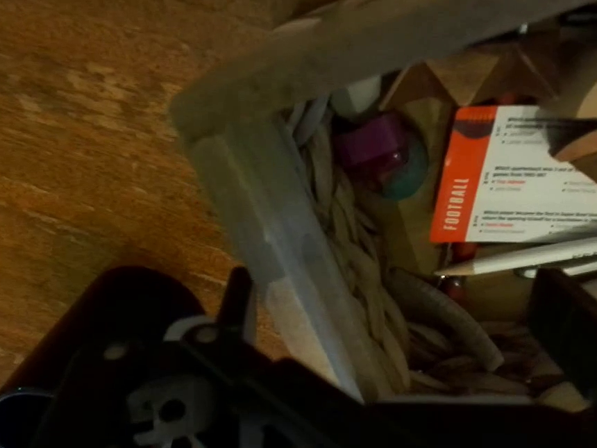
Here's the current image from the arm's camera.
camera-to-point (105, 269) distance = 31 cm
camera-to-point (122, 229) distance = 29 cm
camera-to-point (50, 208) distance = 29 cm
